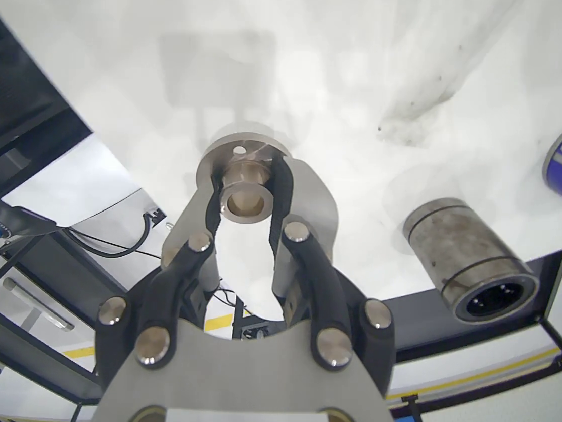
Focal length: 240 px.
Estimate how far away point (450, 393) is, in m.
1.60
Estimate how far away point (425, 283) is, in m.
0.23
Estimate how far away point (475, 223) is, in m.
0.15
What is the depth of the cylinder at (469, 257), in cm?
14.7
